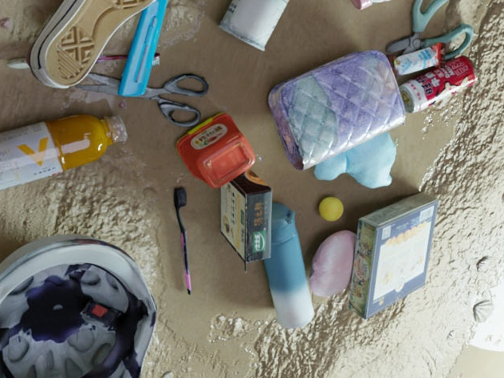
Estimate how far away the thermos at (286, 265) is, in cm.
118.8
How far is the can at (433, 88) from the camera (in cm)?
121.9
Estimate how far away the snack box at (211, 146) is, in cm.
103.9
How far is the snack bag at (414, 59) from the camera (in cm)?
117.9
